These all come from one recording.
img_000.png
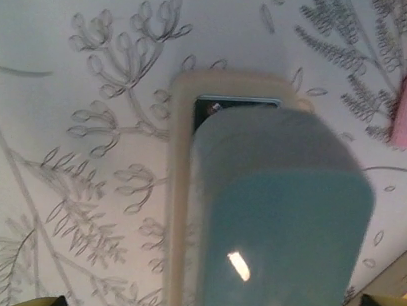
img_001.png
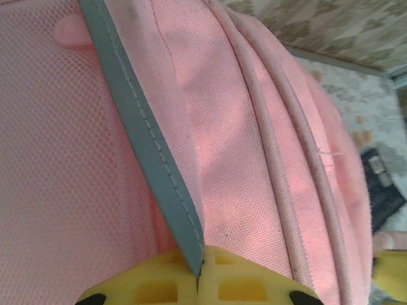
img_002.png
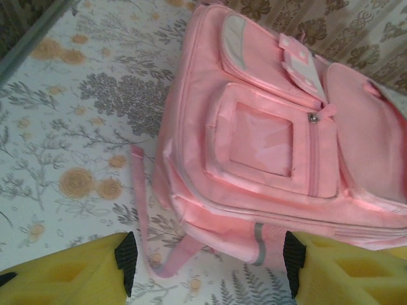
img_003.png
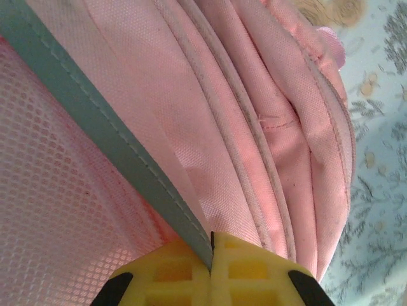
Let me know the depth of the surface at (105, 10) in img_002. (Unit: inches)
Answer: 17.2 inches
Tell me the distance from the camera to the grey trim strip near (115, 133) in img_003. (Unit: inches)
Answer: 2.4 inches
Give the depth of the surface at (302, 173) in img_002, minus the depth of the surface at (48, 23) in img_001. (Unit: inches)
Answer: 6.3 inches
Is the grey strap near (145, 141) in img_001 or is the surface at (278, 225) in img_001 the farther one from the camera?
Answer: The surface at (278, 225) in img_001
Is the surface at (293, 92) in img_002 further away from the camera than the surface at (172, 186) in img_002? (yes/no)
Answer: Yes
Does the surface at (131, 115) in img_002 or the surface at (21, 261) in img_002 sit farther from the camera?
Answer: The surface at (131, 115) in img_002
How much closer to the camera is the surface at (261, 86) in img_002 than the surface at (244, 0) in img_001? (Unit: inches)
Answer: 7.6 inches
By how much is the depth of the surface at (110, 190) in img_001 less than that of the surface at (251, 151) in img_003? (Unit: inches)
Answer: 1.0 inches
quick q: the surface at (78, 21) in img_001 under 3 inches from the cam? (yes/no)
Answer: No
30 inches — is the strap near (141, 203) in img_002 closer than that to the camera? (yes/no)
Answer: Yes
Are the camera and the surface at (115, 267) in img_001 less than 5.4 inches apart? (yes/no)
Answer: Yes
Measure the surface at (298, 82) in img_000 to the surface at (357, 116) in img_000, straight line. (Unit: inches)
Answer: 1.0 inches
